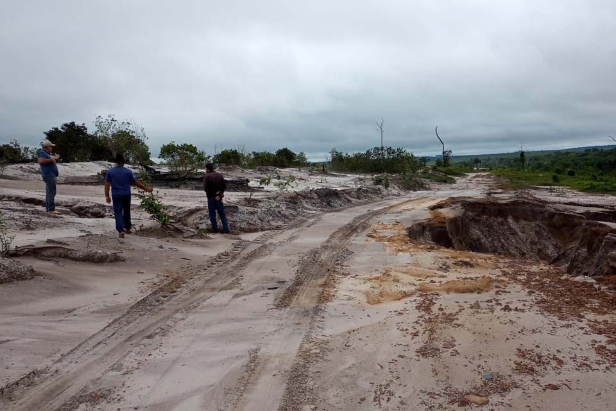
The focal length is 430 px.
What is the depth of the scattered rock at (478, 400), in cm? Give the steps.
Opposite edges: (464, 398), (489, 402)
Actual size ≈ 16.7 cm
Size in pixels = sqrt((489 - 464)^2 + (402 - 398)^2) = 25 px
Distance = focal length * actual size / size in pixels = 430 * 16.7 / 25 = 287.2 cm
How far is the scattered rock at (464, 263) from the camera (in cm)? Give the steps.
Opposite edges: (453, 262), (473, 265)
Actual size ≈ 32.2 cm
Size in pixels = sqrt((473 - 453)^2 + (265 - 262)^2) = 20 px
Distance = focal length * actual size / size in pixels = 430 * 32.2 / 20 = 692.3 cm
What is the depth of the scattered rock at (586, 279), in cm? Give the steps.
Opposite edges: (573, 278), (596, 281)
Actual size ≈ 31.4 cm
Size in pixels = sqrt((596 - 573)^2 + (281 - 278)^2) = 23 px
Distance = focal length * actual size / size in pixels = 430 * 31.4 / 23 = 587.0 cm
